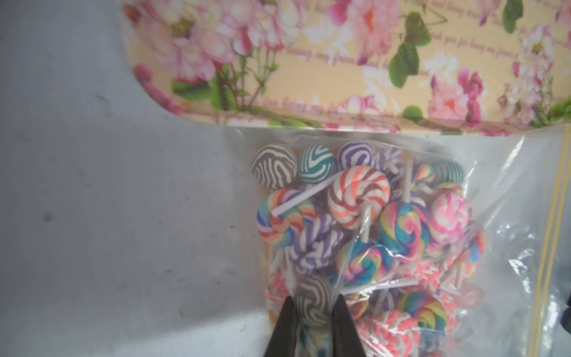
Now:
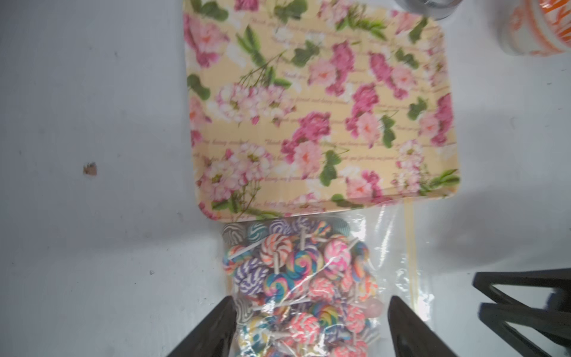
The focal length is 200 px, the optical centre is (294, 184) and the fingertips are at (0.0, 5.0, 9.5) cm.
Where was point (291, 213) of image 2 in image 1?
[338, 124]
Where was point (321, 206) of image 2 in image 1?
[390, 122]
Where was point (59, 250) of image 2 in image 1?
out of view
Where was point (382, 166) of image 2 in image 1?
[491, 66]
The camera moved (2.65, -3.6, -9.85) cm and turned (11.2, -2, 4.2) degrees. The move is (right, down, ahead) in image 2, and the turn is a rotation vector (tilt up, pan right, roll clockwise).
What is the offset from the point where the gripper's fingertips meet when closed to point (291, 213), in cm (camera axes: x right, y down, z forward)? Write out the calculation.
Match in image 1: (338, 124)
Lens distortion: small, but non-square pixels can throw off triangulation
Depth ≈ 19.8 cm
Right of the camera ≈ -0.3 cm
Down from the camera ≈ 2.6 cm
From the fingertips = (right, down, depth) - fingertips = (-0.3, 2.6, 19.8) - (0.0, 5.0, 9.5) = (-0.3, -2.4, 10.3) cm
Between the fingers? no
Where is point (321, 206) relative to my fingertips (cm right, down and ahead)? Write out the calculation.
Match in image 1: (390, 122)
Lens distortion: small
Corrected for the turn = (390, 122) rotated by (-11.2, 2, -4.2) degrees = (391, 155)
Disparity in x = 391 - 321 = 70 px
Pixels from centre = 391 - 294 = 97 px
Depth = (focal length · move right - pixels from centre · move ahead) / disparity = (200 · 2.65 - 97 · (-9.85)) / 70 = (530 - (-955.45)) / 70 = 1485.45 / 70 = 21.2 cm
Right of the camera = (x - centre x) · depth / focal length = (321 - 294) · 21.2 / 200 = 2.9 cm
Down from the camera = (y - centre y) · depth / focal length = (206 - 184) · 21.2 / 200 = 2.3 cm
From the fingertips = (right, down, depth) - fingertips = (2.9, 2.3, 21.2) - (0.0, 5.0, 9.5) = (2.9, -2.7, 11.7) cm
Between the fingers? no
